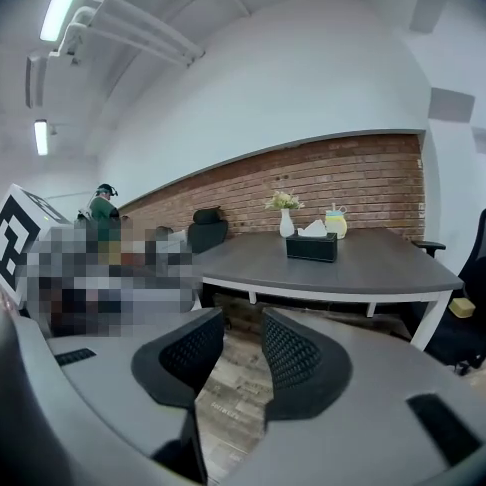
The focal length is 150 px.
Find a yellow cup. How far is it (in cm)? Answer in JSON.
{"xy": [336, 222], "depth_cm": 79.4}
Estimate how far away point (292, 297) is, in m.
0.474
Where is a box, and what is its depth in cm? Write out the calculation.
Pixel: (311, 246)
Opposite edges: (286, 248), (337, 248)
Apparent size = 337 − 286 = 51 px
Actual size ≈ 21.5 cm
Depth = focal length × actual size / apparent size = 150 × 21.5 / 51 = 63.2 cm
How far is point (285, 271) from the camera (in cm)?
55.4
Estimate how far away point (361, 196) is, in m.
0.913
